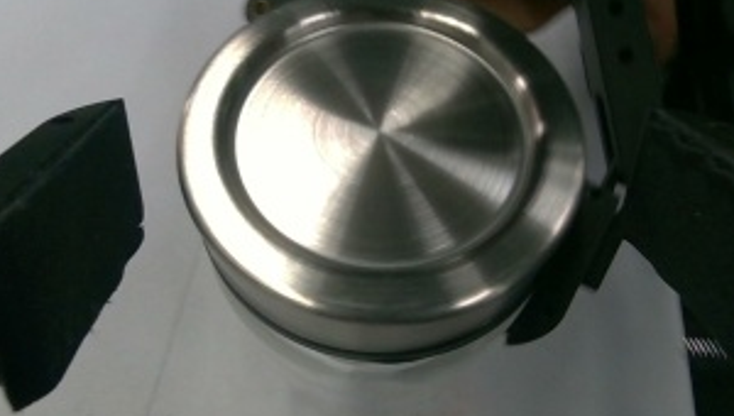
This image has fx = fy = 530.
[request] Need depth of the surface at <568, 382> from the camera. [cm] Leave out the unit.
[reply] 20.7
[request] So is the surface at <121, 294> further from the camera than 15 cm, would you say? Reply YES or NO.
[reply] YES
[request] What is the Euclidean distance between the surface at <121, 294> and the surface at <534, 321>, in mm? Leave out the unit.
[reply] 173
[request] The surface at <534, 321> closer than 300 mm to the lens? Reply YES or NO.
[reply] YES
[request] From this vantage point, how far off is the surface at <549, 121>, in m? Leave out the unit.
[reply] 0.111
